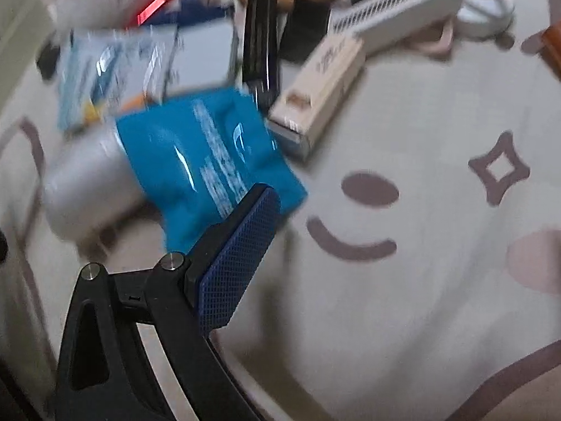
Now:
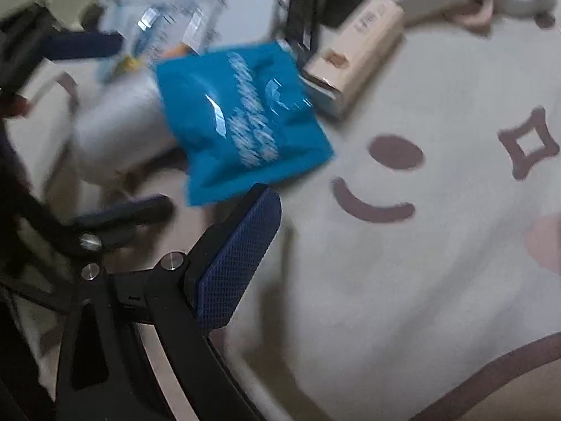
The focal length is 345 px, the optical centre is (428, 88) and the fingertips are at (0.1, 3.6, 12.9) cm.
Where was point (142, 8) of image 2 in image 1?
[98, 49]
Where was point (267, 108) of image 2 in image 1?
[235, 155]
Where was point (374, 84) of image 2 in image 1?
[339, 119]
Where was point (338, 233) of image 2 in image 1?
[322, 270]
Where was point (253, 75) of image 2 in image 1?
[217, 122]
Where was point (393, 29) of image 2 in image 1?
[354, 63]
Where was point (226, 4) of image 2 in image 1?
[183, 43]
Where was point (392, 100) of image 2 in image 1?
[360, 134]
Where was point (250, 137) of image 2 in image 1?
[222, 186]
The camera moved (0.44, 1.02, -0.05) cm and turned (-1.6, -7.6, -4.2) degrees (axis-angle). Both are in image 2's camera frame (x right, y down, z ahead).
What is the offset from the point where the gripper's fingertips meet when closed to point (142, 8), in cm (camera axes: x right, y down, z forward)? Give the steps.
Match in image 1: (98, 49)
Lens distortion: too large to triangulate
Estimated depth: about 17.3 cm
Right of the camera: about -19.9 cm
Down from the camera: about -5.6 cm
From the fingertips = (right, down, depth) - fingertips = (-19.9, -5.6, 17.3) - (0.1, 3.6, 12.9) = (-20.0, -9.2, 4.4) cm
Is that point where the fingertips would close? no
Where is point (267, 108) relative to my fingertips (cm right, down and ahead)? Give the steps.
Match in image 1: (235, 155)
Lens distortion: too large to triangulate
Estimated depth: about 12.5 cm
Right of the camera: about -6.3 cm
Down from the camera: about 0.8 cm
From the fingertips = (right, down, depth) - fingertips = (-6.3, 0.8, 12.5) - (0.1, 3.6, 12.9) = (-6.4, -2.8, -0.4) cm
Is that point where the fingertips would close? no
